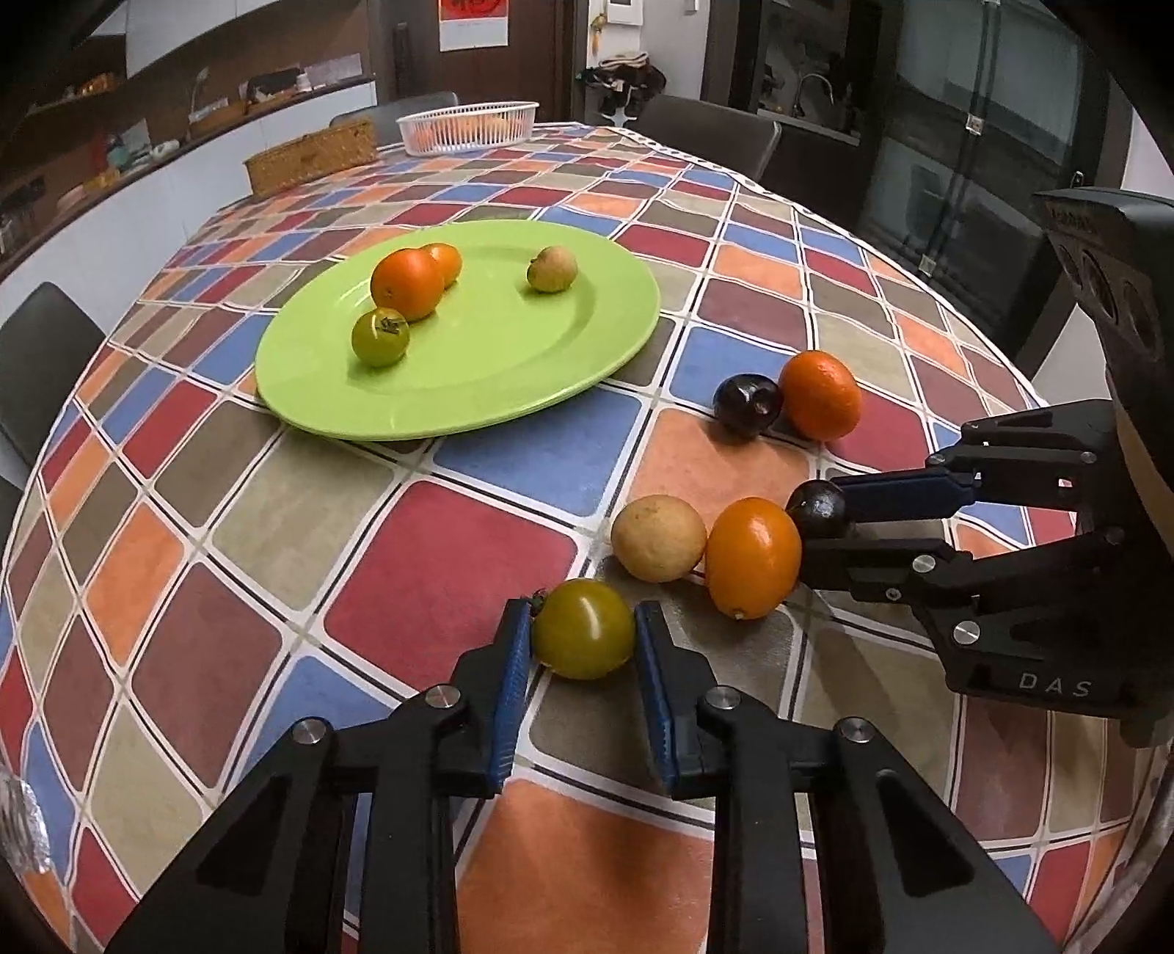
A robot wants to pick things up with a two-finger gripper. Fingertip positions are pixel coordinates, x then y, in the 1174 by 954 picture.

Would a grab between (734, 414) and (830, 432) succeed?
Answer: No

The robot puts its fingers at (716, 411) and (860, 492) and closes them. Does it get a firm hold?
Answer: No

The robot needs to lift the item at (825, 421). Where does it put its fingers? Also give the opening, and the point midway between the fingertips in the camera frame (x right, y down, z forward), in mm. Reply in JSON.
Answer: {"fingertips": [[685, 405], [861, 423]], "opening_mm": 88, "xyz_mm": [87, -37, 181]}

